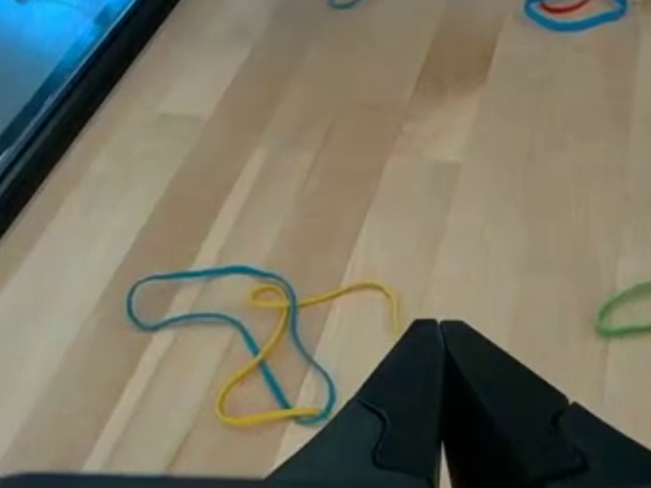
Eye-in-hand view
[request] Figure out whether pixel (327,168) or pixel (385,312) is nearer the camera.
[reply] pixel (385,312)
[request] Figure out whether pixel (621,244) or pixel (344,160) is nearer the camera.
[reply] pixel (621,244)
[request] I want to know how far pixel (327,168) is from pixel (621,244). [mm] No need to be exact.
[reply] ~180 millimeters
